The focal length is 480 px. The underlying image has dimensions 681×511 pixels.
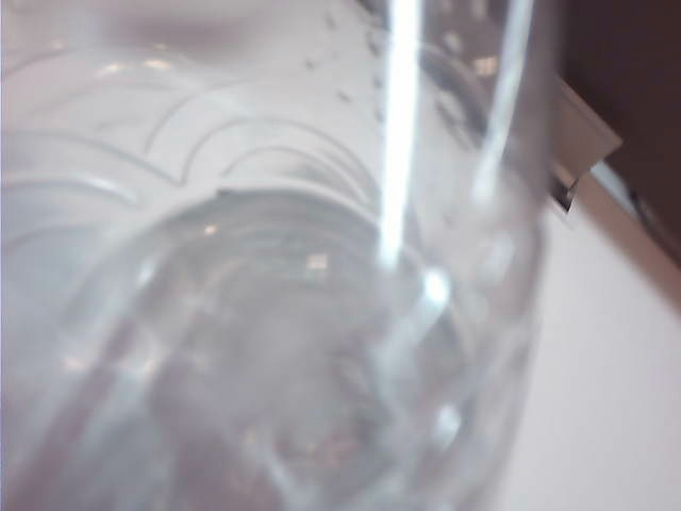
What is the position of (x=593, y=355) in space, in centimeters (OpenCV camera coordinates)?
(16.8, 6.9, 33.2)

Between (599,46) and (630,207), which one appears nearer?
(599,46)

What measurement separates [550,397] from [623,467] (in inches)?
2.39

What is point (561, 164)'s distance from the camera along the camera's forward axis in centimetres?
51.2

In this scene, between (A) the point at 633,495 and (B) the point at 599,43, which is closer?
(A) the point at 633,495

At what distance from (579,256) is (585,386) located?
140 mm

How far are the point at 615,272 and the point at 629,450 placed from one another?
18.7 cm

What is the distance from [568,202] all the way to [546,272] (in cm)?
13.6

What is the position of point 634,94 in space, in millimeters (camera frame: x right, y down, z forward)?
(278, -154, 469)

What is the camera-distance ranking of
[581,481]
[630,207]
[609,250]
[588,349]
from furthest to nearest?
[630,207] > [609,250] > [588,349] > [581,481]

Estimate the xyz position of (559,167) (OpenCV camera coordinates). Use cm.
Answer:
(22.1, -9.0, 50.6)

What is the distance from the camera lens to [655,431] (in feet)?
1.071

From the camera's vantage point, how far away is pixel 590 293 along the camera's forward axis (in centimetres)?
38.3

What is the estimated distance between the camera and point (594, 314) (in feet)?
1.203

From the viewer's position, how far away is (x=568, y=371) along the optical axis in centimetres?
30.5

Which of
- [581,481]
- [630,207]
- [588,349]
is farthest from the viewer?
[630,207]

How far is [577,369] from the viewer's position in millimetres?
311

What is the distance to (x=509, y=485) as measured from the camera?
0.224 m

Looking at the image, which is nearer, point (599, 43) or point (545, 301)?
point (545, 301)

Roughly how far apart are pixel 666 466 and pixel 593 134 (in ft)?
1.036

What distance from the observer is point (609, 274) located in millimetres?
424

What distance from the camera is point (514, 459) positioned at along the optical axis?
0.772ft

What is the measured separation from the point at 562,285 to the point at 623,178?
0.775ft
